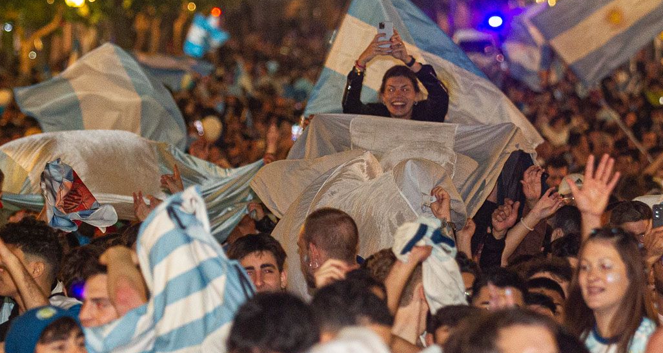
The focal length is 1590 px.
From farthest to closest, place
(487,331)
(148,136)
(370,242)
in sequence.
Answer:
(148,136), (370,242), (487,331)

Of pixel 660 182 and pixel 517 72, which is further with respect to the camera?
pixel 517 72

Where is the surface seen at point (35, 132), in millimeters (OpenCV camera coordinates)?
(-3203, -471, 17303)

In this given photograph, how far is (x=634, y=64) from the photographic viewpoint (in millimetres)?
39586

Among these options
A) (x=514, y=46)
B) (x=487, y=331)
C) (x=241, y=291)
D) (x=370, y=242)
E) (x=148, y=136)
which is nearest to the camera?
(x=487, y=331)

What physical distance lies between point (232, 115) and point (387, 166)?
12147 mm

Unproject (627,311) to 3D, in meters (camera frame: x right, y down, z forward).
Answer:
(1.26, 0.58, 6.76)

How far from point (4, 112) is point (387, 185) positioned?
14365 mm

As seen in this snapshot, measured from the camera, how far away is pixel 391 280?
7.32 m

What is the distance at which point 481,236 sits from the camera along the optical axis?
11139 millimetres

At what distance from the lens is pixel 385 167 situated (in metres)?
10.8

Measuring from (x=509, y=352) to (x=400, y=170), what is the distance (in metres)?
5.42

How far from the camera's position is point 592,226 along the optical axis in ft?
25.2

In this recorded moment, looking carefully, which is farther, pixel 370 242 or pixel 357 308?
pixel 370 242

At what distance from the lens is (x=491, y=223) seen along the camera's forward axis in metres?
11.1

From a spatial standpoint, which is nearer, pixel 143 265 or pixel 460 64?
pixel 143 265

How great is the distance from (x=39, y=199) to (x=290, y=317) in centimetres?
684

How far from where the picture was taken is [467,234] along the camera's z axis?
1055 centimetres

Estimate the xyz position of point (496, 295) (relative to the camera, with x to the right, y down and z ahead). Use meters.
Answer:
(0.77, 0.55, 7.39)

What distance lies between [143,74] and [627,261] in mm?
10215

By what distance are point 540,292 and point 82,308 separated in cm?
230

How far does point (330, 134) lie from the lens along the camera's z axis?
1148 centimetres

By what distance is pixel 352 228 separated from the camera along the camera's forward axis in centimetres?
814
